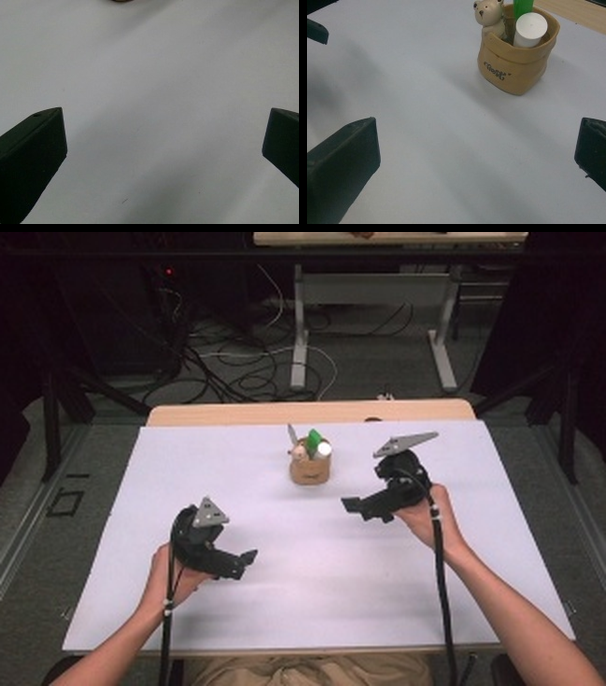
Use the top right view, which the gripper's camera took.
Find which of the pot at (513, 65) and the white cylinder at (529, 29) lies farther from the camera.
The pot, I'd say.
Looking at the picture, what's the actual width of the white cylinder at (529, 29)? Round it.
Just about 1 inch.
